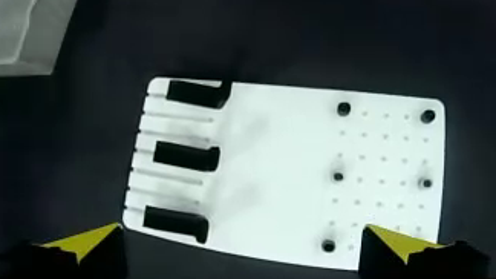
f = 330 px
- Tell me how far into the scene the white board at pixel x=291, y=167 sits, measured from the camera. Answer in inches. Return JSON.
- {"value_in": 11}
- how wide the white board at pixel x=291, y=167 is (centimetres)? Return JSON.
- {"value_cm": 16}
